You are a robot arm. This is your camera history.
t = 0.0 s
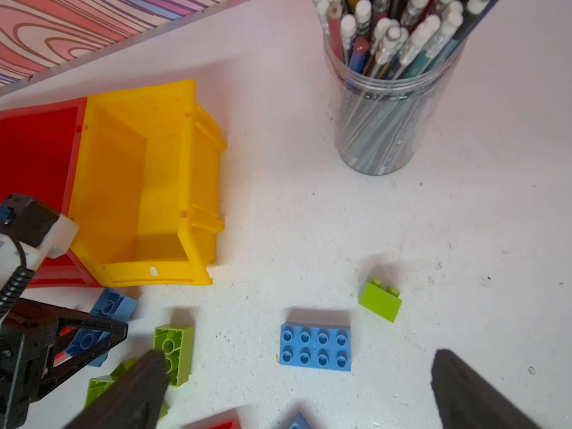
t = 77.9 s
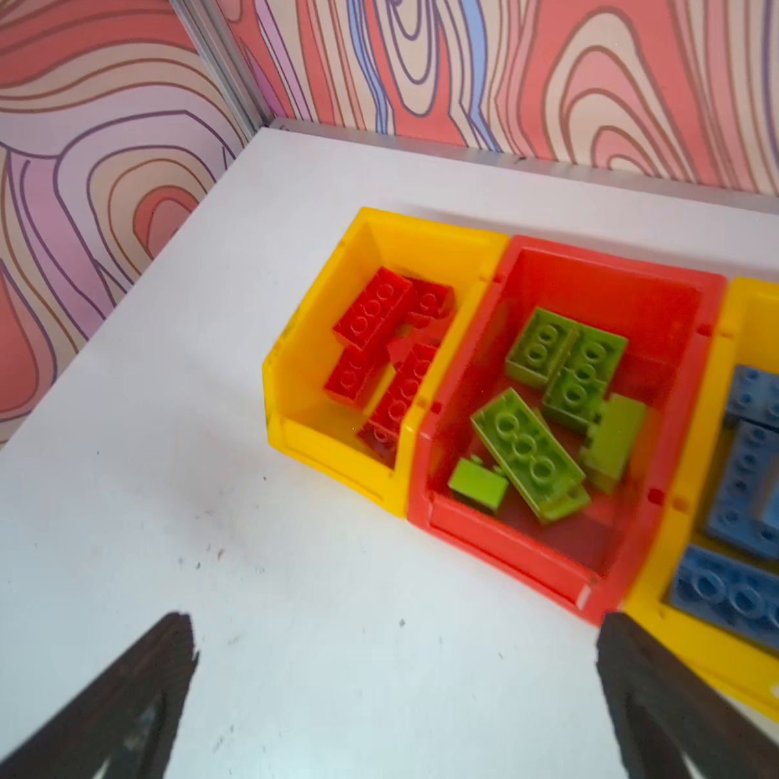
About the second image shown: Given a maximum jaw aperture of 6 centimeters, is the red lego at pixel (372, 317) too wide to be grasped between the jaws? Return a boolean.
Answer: False
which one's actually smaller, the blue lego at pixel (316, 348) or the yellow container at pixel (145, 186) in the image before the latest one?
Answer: The blue lego
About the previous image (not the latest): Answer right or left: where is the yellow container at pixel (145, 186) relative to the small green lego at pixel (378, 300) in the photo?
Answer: Left
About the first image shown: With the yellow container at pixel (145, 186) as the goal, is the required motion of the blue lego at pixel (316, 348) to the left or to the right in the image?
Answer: Left
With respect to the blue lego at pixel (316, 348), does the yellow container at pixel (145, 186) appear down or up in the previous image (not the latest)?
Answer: Up
